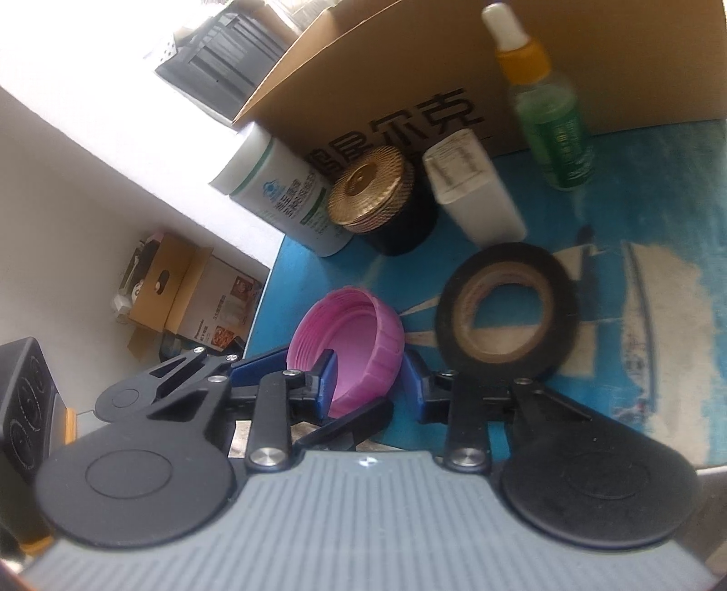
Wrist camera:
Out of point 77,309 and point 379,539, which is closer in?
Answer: That would be point 379,539.
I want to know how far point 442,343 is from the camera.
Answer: Roughly 6 inches.
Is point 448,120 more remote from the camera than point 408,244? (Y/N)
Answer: N.
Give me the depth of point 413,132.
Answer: That's 8 inches.
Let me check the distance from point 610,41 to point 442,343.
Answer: About 7 inches, straight-line.
